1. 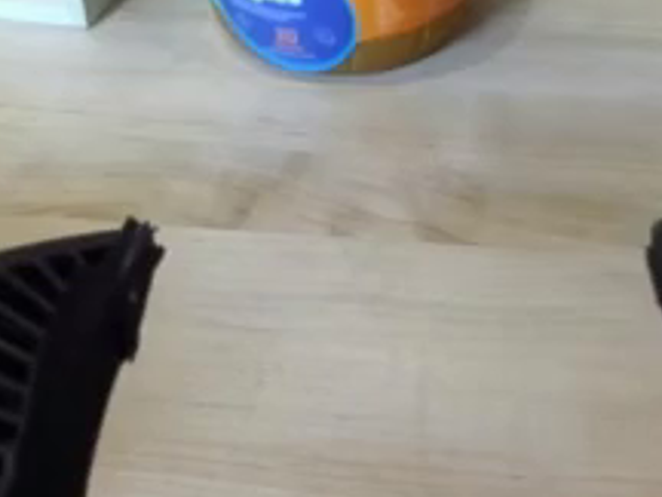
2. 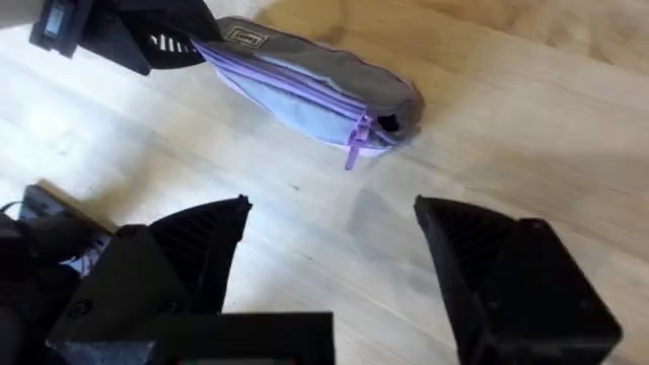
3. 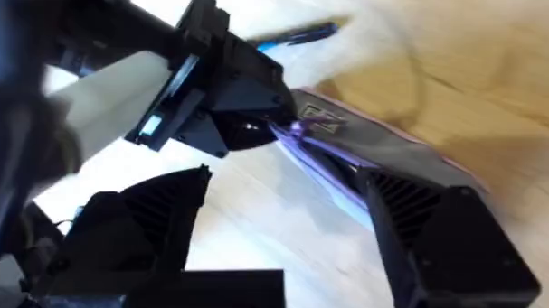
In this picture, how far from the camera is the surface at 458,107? 301 millimeters
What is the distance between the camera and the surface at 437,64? 308 millimeters
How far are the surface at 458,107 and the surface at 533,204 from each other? 102 millimeters
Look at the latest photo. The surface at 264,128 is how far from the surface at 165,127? 83 millimeters
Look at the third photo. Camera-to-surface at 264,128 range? 278 millimeters
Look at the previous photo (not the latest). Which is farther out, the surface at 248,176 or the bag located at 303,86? the surface at 248,176
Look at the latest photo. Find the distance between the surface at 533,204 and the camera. 277 millimeters
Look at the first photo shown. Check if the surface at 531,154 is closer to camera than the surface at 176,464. no
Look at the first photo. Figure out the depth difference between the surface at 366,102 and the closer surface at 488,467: 125 millimeters
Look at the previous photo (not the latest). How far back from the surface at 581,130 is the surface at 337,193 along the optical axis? 75 millimeters
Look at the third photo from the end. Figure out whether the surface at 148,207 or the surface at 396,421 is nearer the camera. the surface at 396,421
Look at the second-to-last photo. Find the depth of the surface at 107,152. 492 millimeters
